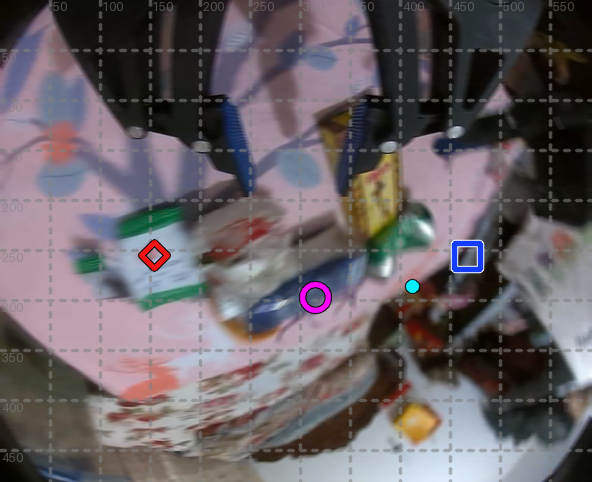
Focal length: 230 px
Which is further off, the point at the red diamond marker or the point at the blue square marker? point at the blue square marker
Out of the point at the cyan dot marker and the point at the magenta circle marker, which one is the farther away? point at the cyan dot marker
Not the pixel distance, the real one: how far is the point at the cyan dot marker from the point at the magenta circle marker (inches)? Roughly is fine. 65
